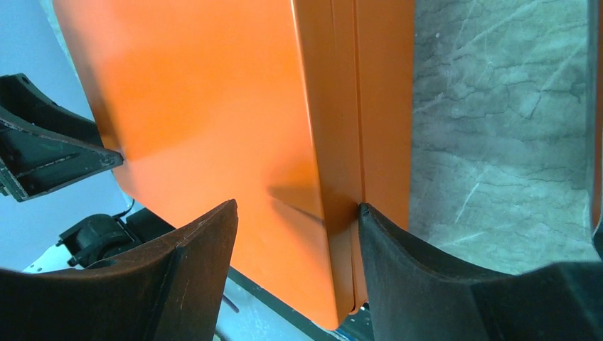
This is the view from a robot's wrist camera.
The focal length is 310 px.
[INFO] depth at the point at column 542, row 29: 12 centimetres
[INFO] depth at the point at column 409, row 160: 18 centimetres
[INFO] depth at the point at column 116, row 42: 21 centimetres
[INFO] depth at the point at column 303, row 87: 11 centimetres
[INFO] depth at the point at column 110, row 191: 74 centimetres
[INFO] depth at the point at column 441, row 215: 18 centimetres
